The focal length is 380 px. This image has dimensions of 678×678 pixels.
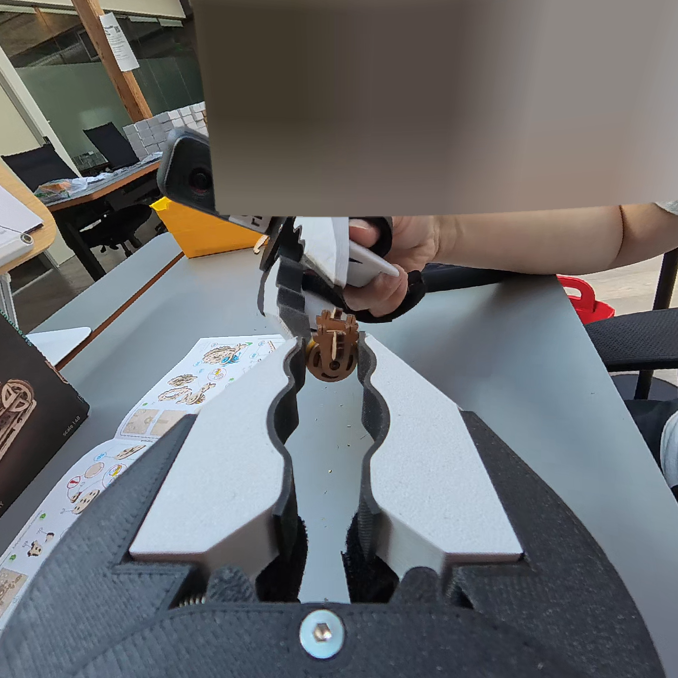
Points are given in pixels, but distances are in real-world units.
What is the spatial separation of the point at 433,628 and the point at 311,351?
98mm

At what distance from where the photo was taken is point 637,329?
0.445 meters

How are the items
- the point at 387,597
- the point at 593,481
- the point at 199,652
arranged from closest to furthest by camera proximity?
the point at 199,652
the point at 387,597
the point at 593,481

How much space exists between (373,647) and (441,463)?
4.0 cm

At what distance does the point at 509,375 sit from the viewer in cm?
28.3

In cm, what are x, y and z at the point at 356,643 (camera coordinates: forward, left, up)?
(4.6, -0.2, -4.0)

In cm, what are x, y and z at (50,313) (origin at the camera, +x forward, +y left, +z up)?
(316.2, 242.8, 19.5)

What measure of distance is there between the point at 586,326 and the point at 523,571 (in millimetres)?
499

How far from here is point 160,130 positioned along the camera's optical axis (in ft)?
9.947

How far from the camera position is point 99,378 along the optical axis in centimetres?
43.1

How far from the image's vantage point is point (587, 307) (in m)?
1.048

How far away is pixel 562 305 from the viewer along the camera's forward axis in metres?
0.334

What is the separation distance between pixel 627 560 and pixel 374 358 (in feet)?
0.545

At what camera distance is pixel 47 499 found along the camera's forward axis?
0.274 meters

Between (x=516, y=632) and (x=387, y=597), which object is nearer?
(x=516, y=632)

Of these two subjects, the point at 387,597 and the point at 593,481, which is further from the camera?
the point at 593,481

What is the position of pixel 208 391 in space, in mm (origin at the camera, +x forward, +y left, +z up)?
(350, 124, -51)

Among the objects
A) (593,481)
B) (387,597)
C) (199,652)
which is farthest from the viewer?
(593,481)

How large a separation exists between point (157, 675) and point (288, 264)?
209 mm

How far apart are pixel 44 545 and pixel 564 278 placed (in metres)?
1.215

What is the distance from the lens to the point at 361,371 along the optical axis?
124 millimetres

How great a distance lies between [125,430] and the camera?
0.331 m

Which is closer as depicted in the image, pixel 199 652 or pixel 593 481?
pixel 199 652
